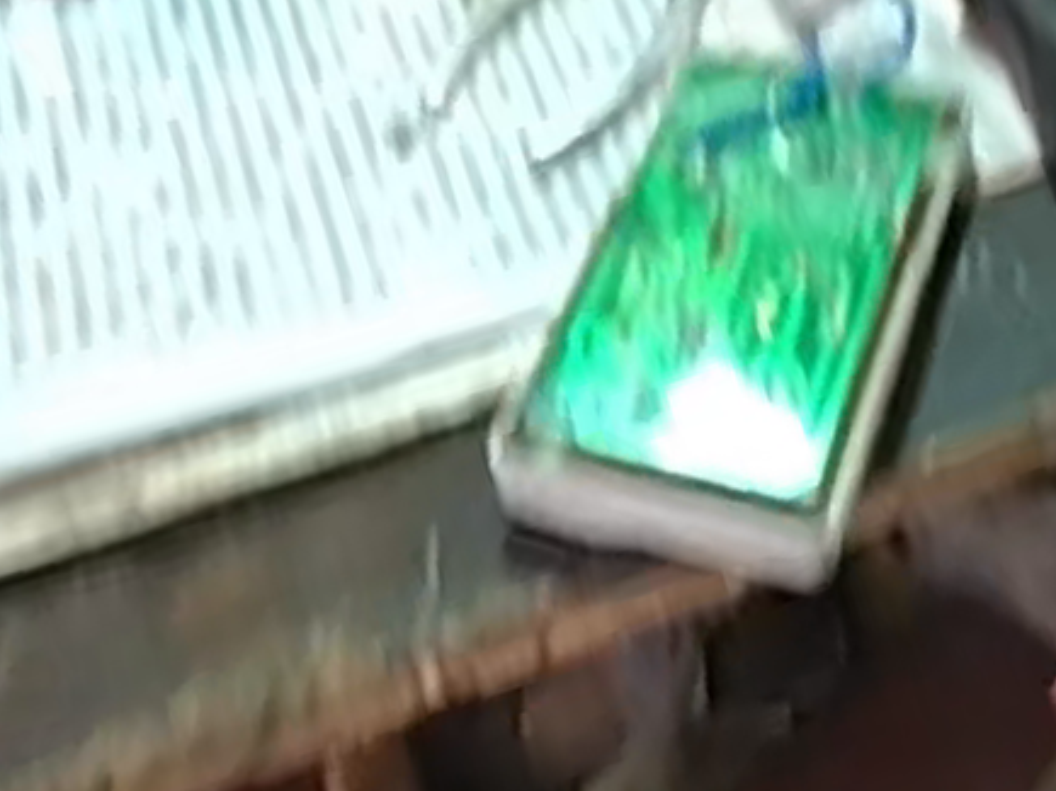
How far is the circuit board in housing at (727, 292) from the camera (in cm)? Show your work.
Edges: (806, 63), (641, 554)
Real size ≈ 9.9 cm
Apparent size = √((806 − 641)² + (554 − 63)²) = 518 px
Focal length ≈ 1860 px
Distance = focal length × real size ÷ apparent size = 1860 × 9.9 ÷ 518 = 35.5 cm
